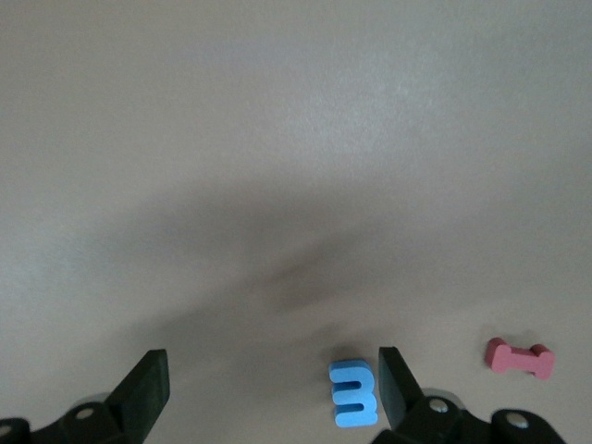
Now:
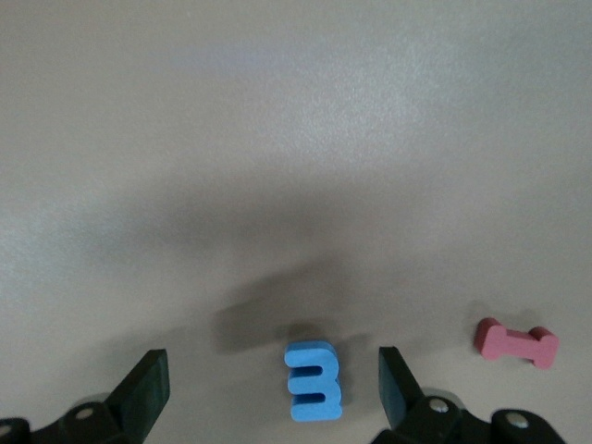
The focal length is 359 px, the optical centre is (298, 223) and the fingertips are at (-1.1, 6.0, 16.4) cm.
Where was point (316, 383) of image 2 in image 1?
[356, 395]
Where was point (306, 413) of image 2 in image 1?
[348, 420]
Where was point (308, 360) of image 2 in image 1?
[349, 376]
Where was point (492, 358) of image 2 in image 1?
[500, 371]
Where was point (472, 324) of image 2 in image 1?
[482, 343]
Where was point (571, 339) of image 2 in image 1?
[565, 355]
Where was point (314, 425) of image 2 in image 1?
[354, 430]
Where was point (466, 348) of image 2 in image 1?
[478, 363]
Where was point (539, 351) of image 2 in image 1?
[539, 364]
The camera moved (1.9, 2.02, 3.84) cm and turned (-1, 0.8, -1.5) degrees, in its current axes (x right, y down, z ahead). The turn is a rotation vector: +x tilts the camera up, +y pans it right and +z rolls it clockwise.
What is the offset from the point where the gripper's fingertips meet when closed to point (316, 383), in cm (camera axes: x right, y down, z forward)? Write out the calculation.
In image 1: (356, 395)
Lens distortion: small
Corrected for the turn = (356, 395) rotated by (1, -0.8, 1.5) degrees = (346, 388)
Shift in x = 346 - 316 = 30 px
Pixels from centre = 346 - 298 = 48 px
Depth = (focal length · move right - pixels from centre · move ahead) / shift = (359 · 1.9 - 48 · 3.84) / 30 = (682.1 - 184.32) / 30 = 497.78 / 30 = 16.6 cm
Right of the camera = (x - centre x) · depth / focal length = (316 - 298) · 16.6 / 359 = 0.8 cm
Down from the camera = (y - centre y) · depth / focal length = (383 - 223) · 16.6 / 359 = 7.4 cm
Offset = (right, down, depth) - fingertips = (0.8, 7.4, 16.6) - (-1.1, 6.0, 16.4) = (1.9, 1.4, 0.2) cm
Between the fingers? maybe
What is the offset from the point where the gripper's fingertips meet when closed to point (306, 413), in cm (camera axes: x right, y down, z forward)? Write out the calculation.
In image 1: (348, 420)
Lens distortion: small
Corrected for the turn = (348, 420) rotated by (1, -0.8, 1.5) degrees = (337, 413)
Shift in x = 337 - 306 = 31 px
Pixels from centre = 337 - 298 = 39 px
Depth = (focal length · move right - pixels from centre · move ahead) / shift = (359 · 1.9 - 39 · 3.84) / 31 = (682.1 - 149.76) / 31 = 532.34 / 31 = 17.2 cm
Right of the camera = (x - centre x) · depth / focal length = (306 - 298) · 17.2 / 359 = 0.4 cm
Down from the camera = (y - centre y) · depth / focal length = (413 - 223) · 17.2 / 359 = 9.1 cm
Offset = (right, down, depth) - fingertips = (0.4, 9.1, 17.2) - (-1.1, 6.0, 16.4) = (1.5, 3.1, 0.8) cm
Between the fingers? no
